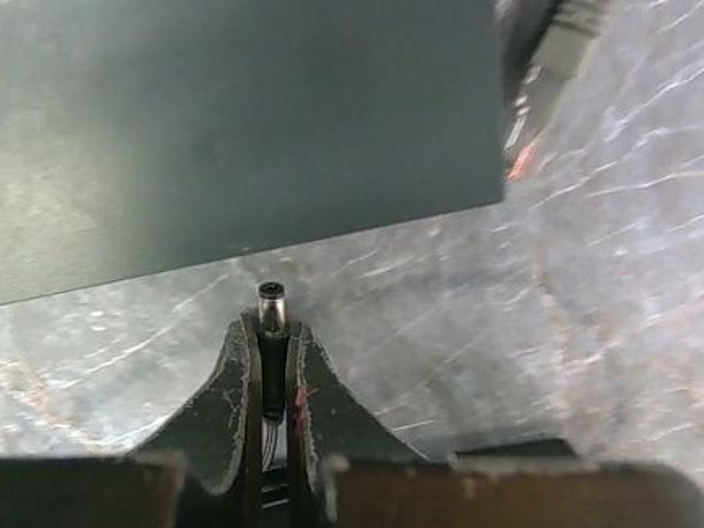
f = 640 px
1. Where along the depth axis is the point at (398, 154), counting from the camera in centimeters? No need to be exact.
The camera sees the point at (398, 154) at a depth of 10 cm.
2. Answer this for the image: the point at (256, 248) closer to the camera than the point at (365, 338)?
Yes
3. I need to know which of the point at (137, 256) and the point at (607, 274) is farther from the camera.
In this photo, of the point at (137, 256) and the point at (607, 274), the more distant one is the point at (607, 274).
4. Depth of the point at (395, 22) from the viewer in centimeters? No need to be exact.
The distance from the camera to the point at (395, 22) is 9 cm.
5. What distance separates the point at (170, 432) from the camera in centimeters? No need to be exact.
The depth of the point at (170, 432) is 8 cm.
